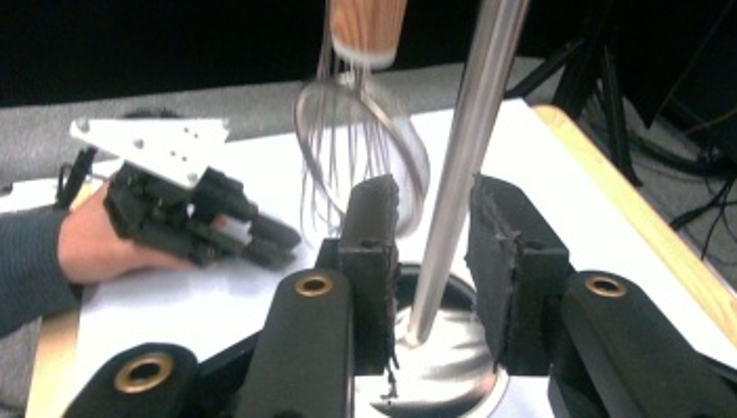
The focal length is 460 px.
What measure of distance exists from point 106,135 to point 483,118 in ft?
0.690

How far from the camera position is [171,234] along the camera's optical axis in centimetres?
31.6

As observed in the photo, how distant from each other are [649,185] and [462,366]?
1350 millimetres

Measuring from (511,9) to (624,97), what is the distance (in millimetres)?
1584

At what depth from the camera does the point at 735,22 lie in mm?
1241

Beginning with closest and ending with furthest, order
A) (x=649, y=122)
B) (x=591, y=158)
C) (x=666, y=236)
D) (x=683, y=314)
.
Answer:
1. (x=683, y=314)
2. (x=666, y=236)
3. (x=591, y=158)
4. (x=649, y=122)

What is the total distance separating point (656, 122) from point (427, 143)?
1.466 meters

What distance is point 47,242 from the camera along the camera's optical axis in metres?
0.336

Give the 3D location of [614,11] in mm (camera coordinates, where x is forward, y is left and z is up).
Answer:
(1269, -713, 573)

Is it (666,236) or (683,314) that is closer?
(683,314)

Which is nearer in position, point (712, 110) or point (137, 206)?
point (137, 206)

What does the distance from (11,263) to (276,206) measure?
20.1 cm

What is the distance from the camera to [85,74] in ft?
3.882

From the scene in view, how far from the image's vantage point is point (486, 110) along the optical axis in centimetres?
18.5

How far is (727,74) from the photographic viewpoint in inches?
51.12

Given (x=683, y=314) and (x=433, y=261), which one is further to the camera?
(x=683, y=314)

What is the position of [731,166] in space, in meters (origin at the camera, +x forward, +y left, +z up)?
(1.429, -1.190, 0.137)

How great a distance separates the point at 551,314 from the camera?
7.4cm

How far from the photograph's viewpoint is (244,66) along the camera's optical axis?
50.96 inches

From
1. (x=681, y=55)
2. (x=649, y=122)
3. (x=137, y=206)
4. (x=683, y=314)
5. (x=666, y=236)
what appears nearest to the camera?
(x=137, y=206)

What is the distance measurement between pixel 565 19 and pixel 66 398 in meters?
1.615

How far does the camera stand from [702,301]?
41.0 cm

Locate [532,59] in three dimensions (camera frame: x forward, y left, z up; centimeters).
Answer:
(160.4, -59.2, 53.9)
